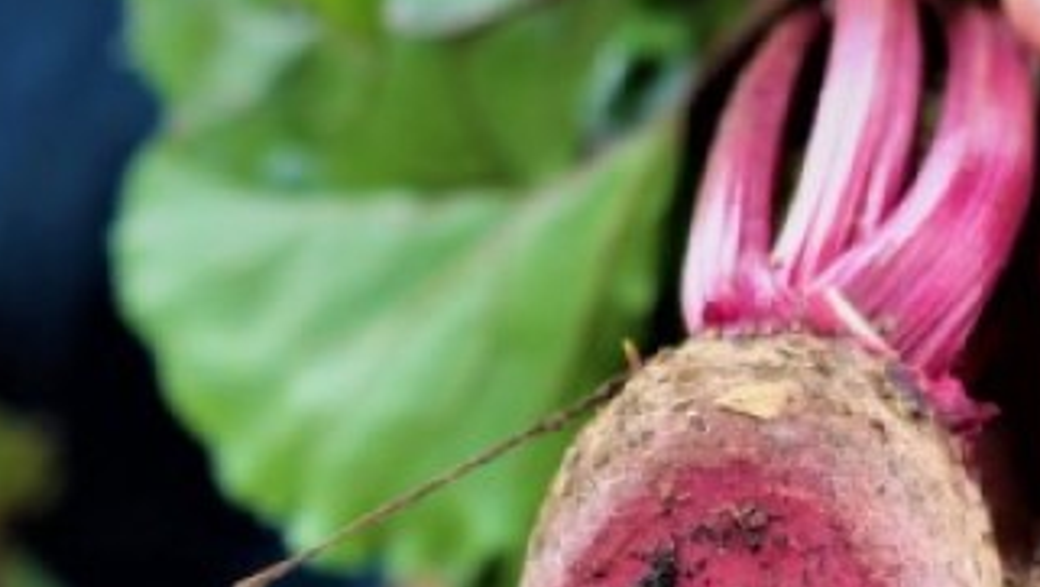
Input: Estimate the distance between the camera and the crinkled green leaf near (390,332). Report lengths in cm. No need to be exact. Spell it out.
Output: Sixty-two centimetres.
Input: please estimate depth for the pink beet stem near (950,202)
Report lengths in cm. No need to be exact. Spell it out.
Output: Fifty-one centimetres.
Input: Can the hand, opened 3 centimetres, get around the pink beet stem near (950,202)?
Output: Yes.
